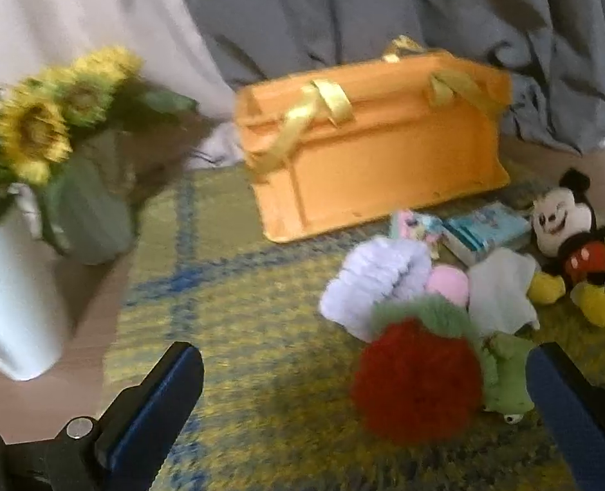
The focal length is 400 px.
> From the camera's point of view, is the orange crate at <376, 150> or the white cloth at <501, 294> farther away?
The orange crate.
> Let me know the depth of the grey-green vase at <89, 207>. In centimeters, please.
45 centimeters.
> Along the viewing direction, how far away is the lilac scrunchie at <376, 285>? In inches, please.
11 inches.
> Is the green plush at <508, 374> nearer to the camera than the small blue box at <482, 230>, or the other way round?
The green plush.
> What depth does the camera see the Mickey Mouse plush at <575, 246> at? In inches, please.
10 inches.
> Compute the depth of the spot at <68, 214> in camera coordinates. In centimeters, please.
45 centimeters.
